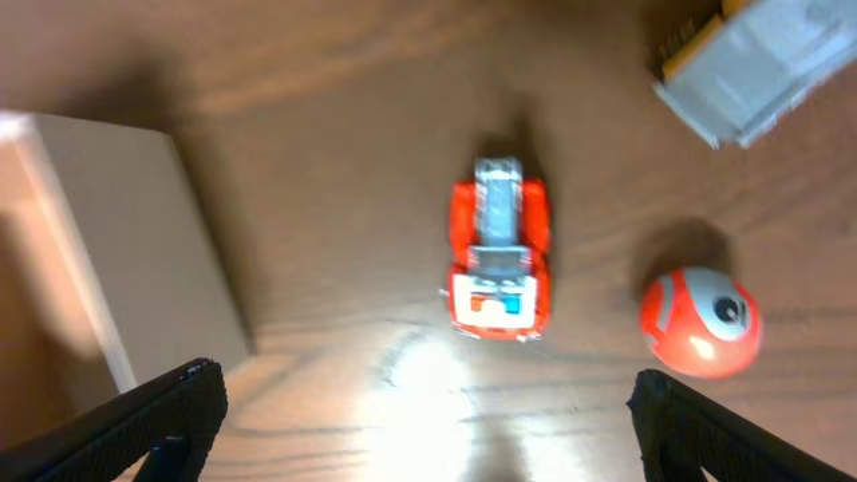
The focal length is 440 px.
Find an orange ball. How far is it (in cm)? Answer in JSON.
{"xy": [700, 319], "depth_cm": 21.7}
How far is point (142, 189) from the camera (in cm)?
29.3
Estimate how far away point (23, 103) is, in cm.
34.6
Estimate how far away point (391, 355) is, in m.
0.311
